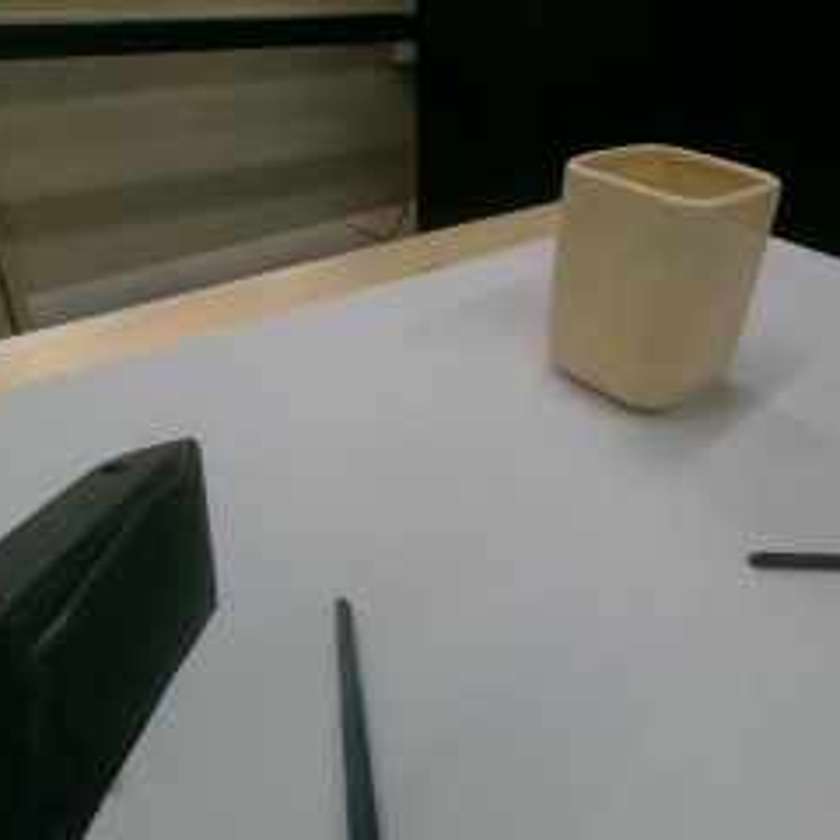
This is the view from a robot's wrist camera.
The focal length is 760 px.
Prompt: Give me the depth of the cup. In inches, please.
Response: 12.7

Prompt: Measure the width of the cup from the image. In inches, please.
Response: 3.8

